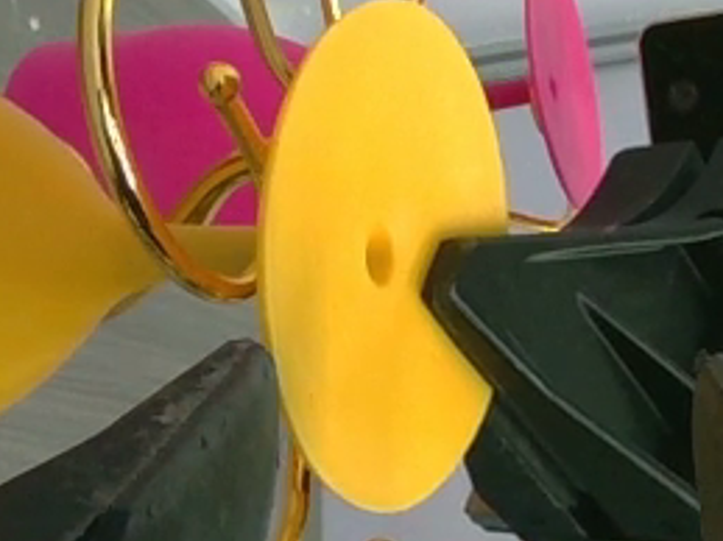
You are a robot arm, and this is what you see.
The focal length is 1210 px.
How much distance separates the camera from the surface at column 344, row 369? Answer in a sentence.
The surface at column 344, row 369 has a depth from the camera of 0.169 m.
What's the distance to the surface at column 104, row 26 from the camera position? Answer in a sentence.
Measured from the camera, the surface at column 104, row 26 is 0.148 m away.
Using depth, how far is the surface at column 341, row 71 from the surface at column 386, row 202? Answer in a sentence.
The direct distance between the surface at column 341, row 71 and the surface at column 386, row 202 works out to 0.024 m.
